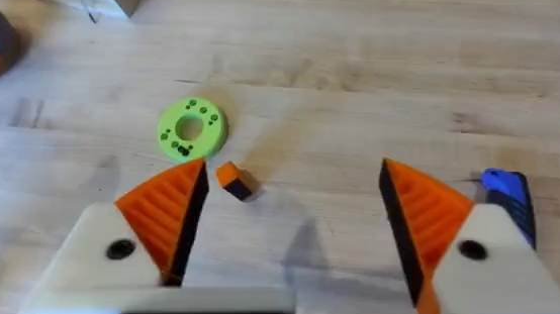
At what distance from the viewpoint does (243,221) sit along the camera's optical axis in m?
0.449

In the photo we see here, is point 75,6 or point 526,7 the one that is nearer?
point 526,7

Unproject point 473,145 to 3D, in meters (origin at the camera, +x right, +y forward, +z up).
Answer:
(0.232, 0.438, 0.013)

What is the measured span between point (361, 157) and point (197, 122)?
217 mm

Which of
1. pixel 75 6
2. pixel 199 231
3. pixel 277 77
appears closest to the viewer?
pixel 199 231

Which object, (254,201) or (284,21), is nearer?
(254,201)

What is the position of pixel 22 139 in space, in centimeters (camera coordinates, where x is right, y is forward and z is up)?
(-36.2, 52.7, 2.4)

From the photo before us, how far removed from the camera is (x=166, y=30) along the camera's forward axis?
550 millimetres

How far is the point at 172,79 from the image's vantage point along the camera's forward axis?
1.716ft

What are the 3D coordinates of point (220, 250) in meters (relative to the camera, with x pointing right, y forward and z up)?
(-0.070, 0.443, -0.112)

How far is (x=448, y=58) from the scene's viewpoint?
475 mm

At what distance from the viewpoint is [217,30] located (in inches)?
21.15

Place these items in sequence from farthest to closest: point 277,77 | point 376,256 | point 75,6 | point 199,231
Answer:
point 75,6 → point 277,77 → point 199,231 → point 376,256

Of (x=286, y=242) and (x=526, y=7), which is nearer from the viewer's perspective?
(x=286, y=242)

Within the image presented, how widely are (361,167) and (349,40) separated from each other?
180 millimetres

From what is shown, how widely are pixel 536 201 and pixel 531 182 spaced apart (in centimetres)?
2.2

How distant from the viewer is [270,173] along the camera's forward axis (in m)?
0.463

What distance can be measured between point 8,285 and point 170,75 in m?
0.334

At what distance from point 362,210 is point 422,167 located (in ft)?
0.292

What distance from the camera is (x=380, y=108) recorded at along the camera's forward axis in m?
0.468

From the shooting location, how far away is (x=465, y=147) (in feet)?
1.438

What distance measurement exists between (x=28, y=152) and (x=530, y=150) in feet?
2.127

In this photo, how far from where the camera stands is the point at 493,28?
478mm
